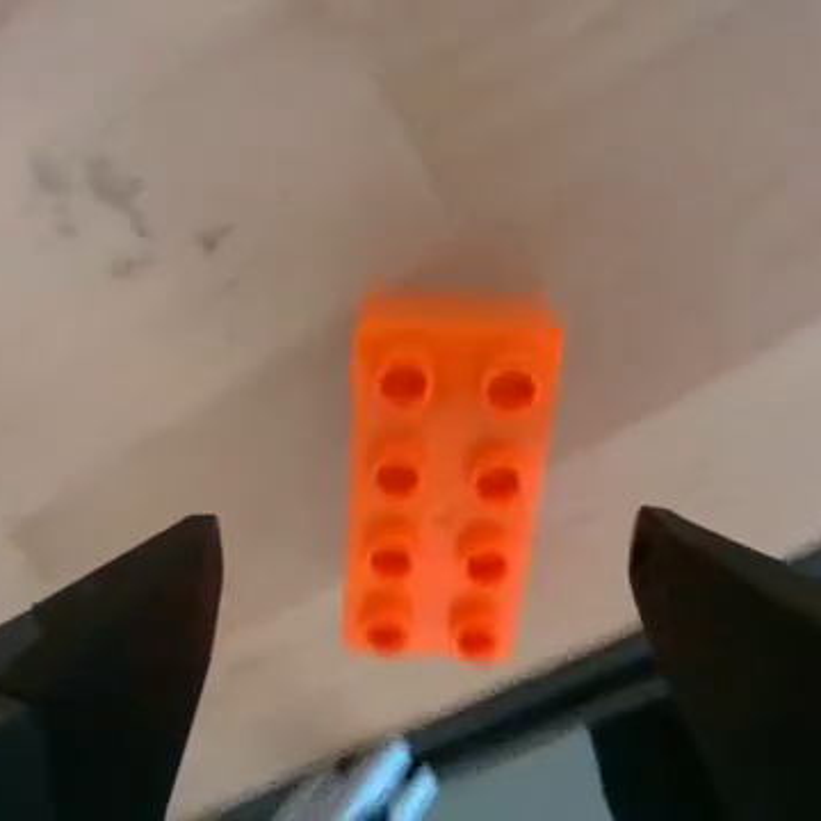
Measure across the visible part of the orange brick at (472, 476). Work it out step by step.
Physical size ≈ 3.5 cm
Edge pixels: (355, 470), (542, 481)
Apparent size = √((542 − 355)² + (481 − 470)²) = 187 px
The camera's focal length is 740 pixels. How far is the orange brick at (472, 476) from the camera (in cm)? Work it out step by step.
Depth = focal length × physical size / apparent size = 740 × 3.5 / 187 = 13.9 cm
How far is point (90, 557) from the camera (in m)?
0.178
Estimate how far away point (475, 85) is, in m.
0.127
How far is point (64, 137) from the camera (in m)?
0.133
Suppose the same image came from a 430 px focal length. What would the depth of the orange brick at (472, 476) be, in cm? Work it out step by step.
Depth = focal length × physical size / apparent size = 430 × 3.5 / 187 = 8.0 cm
